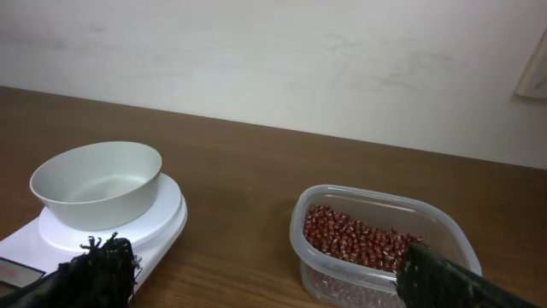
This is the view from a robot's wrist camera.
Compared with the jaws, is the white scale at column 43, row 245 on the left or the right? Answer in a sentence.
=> In the photo, the white scale at column 43, row 245 is found to the left of the gripper.
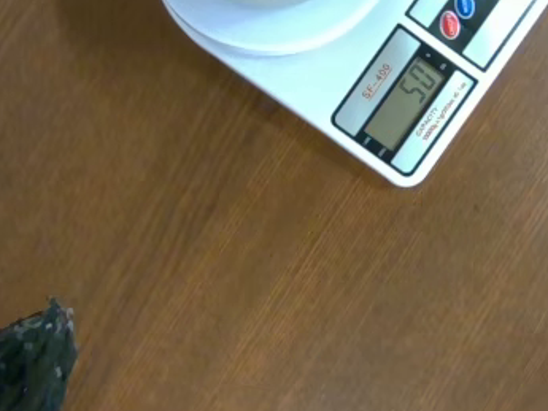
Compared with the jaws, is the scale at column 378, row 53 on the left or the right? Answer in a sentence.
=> In the photo, the scale at column 378, row 53 is found to the right of the gripper.
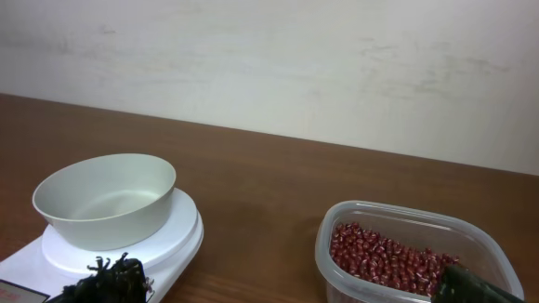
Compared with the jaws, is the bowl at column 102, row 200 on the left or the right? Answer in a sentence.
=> In the photo, the bowl at column 102, row 200 is found to the left of the gripper.
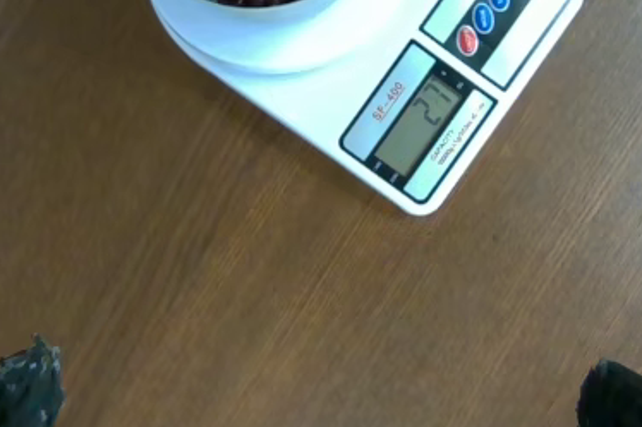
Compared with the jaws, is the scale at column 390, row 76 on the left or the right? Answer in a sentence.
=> In the photo, the scale at column 390, row 76 is found to the right of the gripper.
